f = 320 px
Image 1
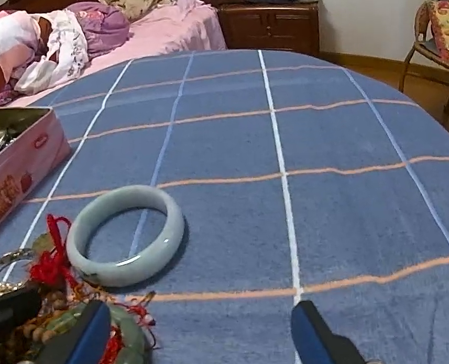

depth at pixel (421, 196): 17 centimeters
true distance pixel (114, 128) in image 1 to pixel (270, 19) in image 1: 150 centimeters
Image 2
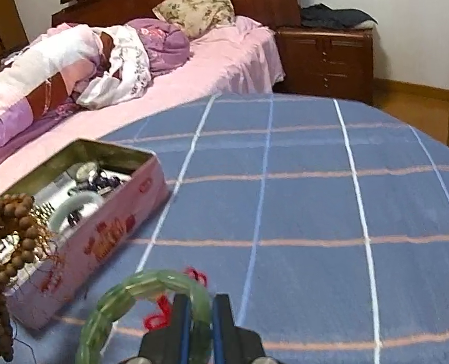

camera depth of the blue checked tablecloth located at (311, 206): 28 centimeters
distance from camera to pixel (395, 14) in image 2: 157 centimeters
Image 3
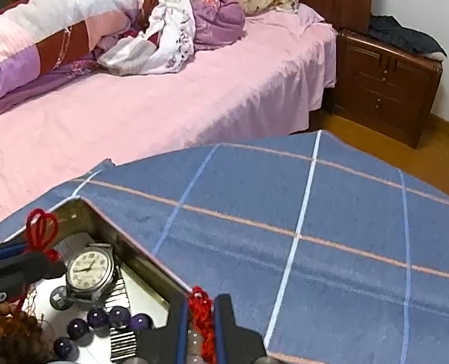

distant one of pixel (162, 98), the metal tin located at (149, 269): Pixel (162, 98)
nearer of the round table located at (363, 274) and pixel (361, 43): The round table located at (363, 274)
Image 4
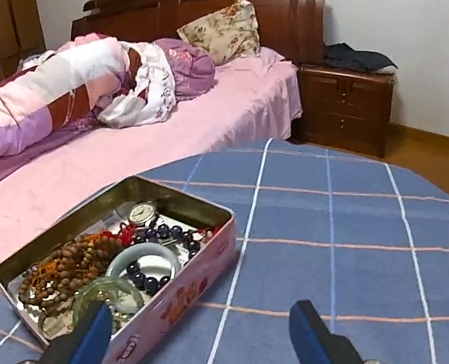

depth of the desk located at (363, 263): 29 centimeters
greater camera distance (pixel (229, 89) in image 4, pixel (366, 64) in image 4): Pixel (366, 64) in image 4
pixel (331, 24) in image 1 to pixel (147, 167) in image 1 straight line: 198 centimeters
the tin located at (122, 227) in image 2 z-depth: 28 centimeters
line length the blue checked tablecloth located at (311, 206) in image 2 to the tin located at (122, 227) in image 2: 17 centimeters
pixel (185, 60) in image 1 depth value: 40 centimeters
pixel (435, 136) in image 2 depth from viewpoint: 139 centimeters
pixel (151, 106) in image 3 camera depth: 70 centimeters
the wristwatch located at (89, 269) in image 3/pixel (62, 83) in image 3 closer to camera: The wristwatch located at (89, 269) in image 3
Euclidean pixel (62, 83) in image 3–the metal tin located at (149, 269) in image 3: 83 centimeters
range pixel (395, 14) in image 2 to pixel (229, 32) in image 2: 104 centimeters
